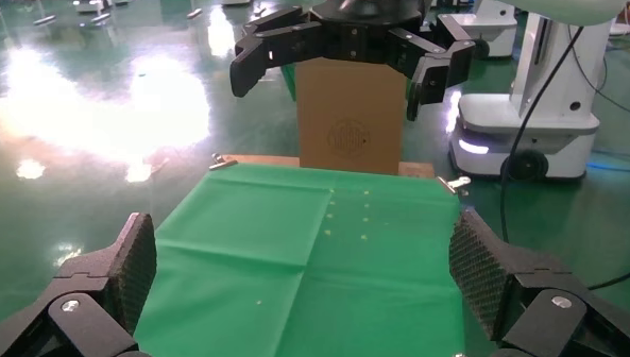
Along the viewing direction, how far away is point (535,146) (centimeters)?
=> 212.3 centimeters
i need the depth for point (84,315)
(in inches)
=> 3.9 inches
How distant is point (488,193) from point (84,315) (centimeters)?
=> 215.4 centimeters
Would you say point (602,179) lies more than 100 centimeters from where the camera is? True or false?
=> true
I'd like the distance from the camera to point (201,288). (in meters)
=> 0.764 meters
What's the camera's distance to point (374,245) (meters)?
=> 0.888 meters
